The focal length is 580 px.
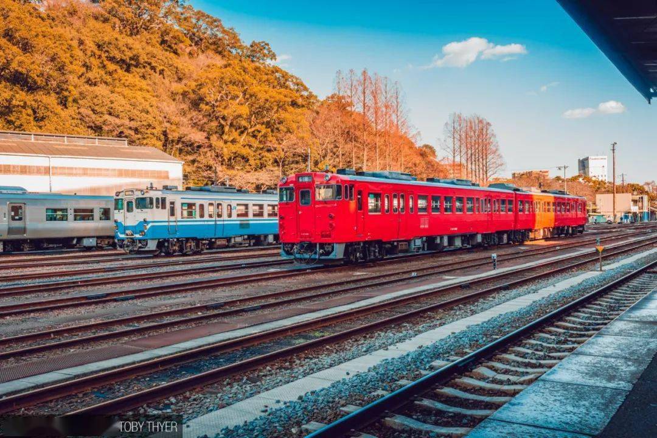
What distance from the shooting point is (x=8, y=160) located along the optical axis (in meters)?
40.1

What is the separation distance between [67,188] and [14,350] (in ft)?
124

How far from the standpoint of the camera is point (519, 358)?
7.75 meters

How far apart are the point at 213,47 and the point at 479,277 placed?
6123cm

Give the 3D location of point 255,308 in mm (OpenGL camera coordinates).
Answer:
(-1527, -1857, -12023)

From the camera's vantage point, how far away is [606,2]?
27.6 feet

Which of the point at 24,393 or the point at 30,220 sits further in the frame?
the point at 30,220

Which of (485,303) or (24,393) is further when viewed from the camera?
(485,303)

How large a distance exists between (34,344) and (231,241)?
73.1 ft

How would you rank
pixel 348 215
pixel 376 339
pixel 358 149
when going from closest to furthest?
1. pixel 376 339
2. pixel 348 215
3. pixel 358 149

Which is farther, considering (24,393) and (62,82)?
(62,82)

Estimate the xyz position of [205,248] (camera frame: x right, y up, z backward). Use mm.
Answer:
(-6435, -1541, -30141)

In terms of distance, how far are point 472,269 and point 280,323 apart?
11.2m

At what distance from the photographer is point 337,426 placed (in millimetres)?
4867

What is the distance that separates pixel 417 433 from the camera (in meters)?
5.08

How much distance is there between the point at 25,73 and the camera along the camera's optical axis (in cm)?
4716

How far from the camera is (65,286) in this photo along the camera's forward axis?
15.9 meters

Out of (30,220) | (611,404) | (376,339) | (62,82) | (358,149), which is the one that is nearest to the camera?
(611,404)

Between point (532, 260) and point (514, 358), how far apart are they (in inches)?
673

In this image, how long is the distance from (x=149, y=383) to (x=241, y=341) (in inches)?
78.6

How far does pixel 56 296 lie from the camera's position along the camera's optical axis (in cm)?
1437

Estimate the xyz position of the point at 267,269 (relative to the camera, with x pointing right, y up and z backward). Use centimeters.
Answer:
(-212, -178, -2017)

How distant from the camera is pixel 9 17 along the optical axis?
47219 mm
